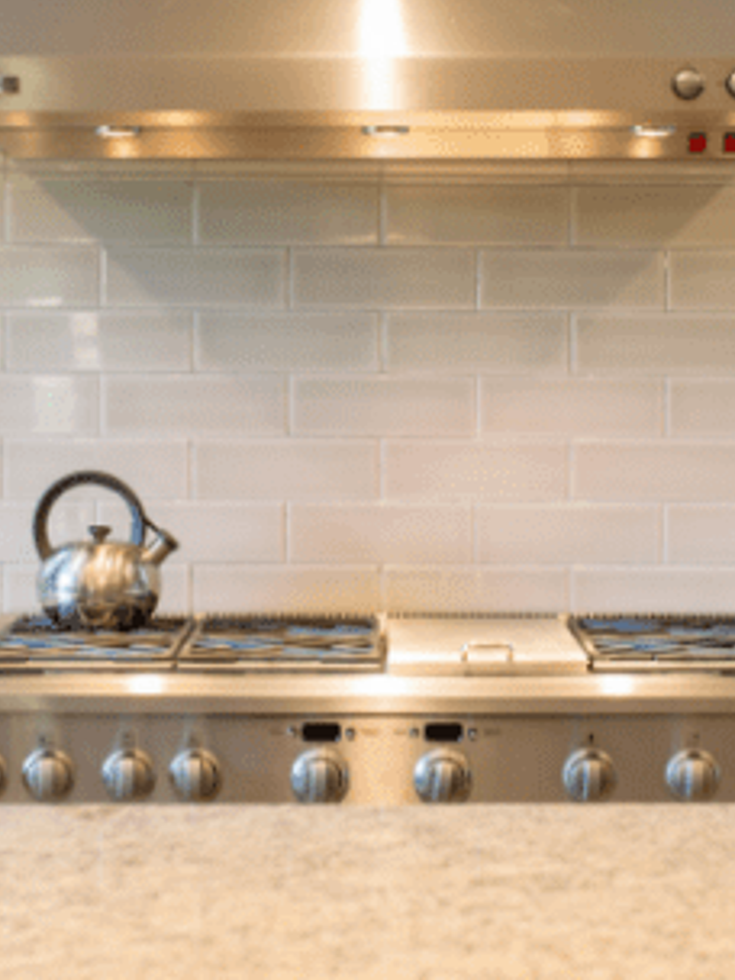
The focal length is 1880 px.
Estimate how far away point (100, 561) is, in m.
3.084
